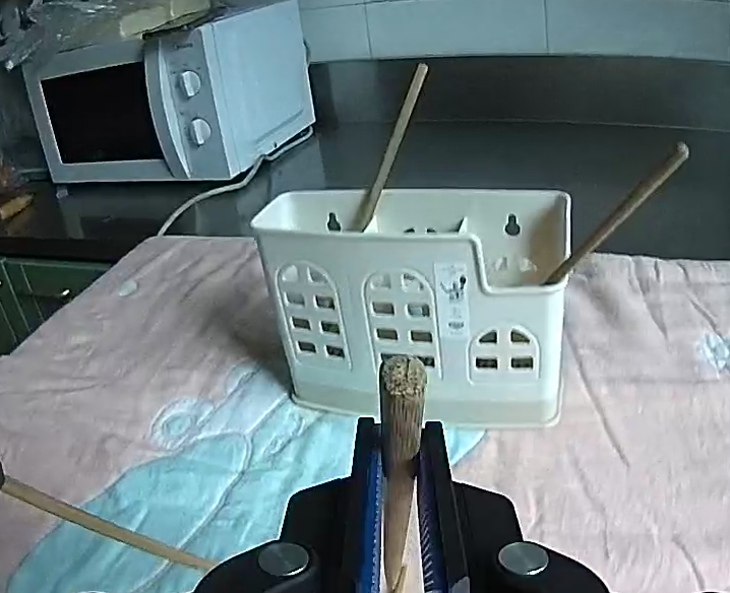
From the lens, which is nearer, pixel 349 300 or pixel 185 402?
pixel 349 300

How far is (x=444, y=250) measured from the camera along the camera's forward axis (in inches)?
13.69

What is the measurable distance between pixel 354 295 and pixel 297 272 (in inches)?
1.60

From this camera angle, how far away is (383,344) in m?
0.40

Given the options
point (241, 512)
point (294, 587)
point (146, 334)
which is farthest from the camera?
point (146, 334)

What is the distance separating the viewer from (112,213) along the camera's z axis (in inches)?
36.67

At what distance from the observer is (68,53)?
917 mm

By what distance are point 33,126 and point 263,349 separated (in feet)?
3.21

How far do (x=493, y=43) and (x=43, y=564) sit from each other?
3.367 ft

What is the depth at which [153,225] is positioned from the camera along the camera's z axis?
33.64 inches

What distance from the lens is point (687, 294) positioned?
50.3 cm

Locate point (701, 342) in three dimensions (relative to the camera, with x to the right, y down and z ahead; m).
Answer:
(0.265, 0.038, 0.445)

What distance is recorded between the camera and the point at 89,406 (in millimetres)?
480

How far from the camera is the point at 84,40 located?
0.92m

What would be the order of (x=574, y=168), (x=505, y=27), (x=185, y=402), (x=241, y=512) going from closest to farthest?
(x=241, y=512) < (x=185, y=402) < (x=574, y=168) < (x=505, y=27)

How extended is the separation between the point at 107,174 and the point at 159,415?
70.0cm

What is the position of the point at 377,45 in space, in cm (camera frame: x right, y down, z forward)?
(2.1, -46.9, 110.4)

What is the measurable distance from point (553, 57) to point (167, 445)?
895 millimetres

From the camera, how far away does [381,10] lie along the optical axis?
1065 mm

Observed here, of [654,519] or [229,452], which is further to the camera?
[229,452]

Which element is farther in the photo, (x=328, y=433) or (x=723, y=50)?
(x=723, y=50)

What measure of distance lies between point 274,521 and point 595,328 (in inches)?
11.54

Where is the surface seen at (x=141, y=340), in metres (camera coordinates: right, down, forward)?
(-0.209, 0.042, 0.561)
